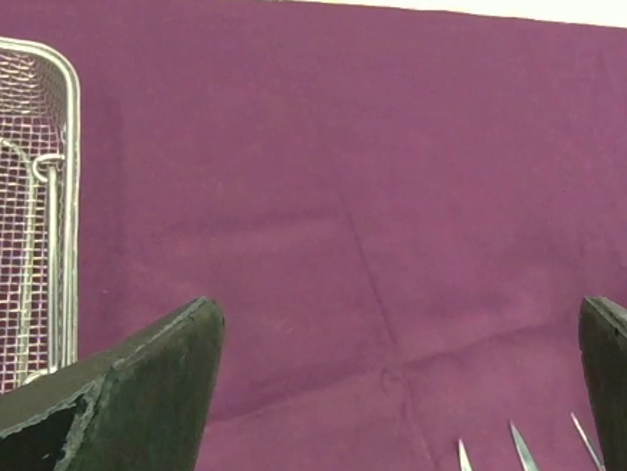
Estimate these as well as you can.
Using depth, how far is the spot at pixel (551,440) from the spot at pixel (471,12)?
16.3 inches
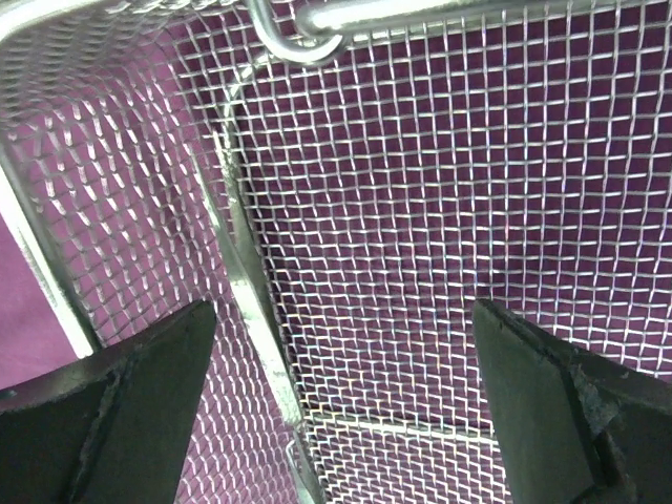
Using depth, how far is the spot at pixel (165,40) from the spot at pixel (634,431)?
5.8 inches
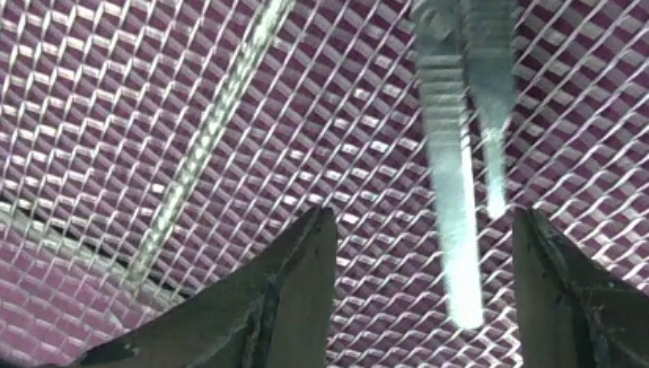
Using depth, how far is the spot at pixel (393,52) from the spot at pixel (502,147)?
1.3 inches
